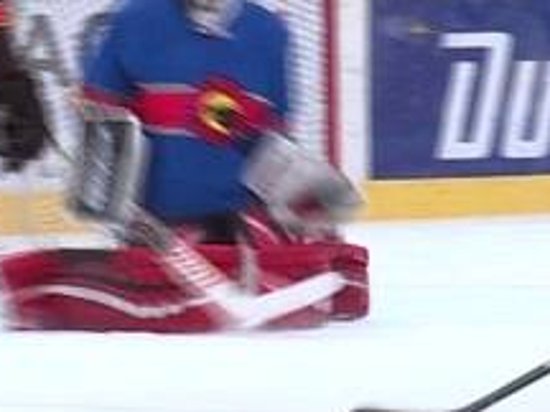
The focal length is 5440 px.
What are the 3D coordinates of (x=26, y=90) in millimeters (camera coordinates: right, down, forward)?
(-385, -180, 8441)

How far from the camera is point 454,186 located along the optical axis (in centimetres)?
1998

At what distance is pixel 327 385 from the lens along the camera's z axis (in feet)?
38.5

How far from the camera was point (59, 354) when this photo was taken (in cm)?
1274

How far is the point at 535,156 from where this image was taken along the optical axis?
2015 cm

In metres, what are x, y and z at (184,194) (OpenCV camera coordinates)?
(-0.23, -0.03, 14.02)

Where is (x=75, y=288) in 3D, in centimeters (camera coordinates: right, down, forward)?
(-50, 21, 1356)

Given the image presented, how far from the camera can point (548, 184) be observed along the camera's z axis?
794 inches

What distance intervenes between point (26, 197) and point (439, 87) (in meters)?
4.69

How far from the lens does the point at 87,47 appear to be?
624 inches

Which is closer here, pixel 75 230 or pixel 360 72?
pixel 75 230

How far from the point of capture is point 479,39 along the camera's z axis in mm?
20178

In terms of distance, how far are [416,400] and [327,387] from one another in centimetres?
29

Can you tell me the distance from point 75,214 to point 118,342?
36.6 inches

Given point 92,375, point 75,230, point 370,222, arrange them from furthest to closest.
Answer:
point 370,222 → point 75,230 → point 92,375

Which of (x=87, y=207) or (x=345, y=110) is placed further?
(x=345, y=110)

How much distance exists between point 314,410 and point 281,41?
3.29 meters

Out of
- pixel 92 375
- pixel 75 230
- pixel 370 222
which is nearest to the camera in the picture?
pixel 92 375

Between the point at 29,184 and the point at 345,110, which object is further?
the point at 345,110

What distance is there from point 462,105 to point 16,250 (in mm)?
5430

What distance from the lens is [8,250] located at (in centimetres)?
1495

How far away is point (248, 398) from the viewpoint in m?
11.3

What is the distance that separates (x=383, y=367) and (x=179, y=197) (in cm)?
174
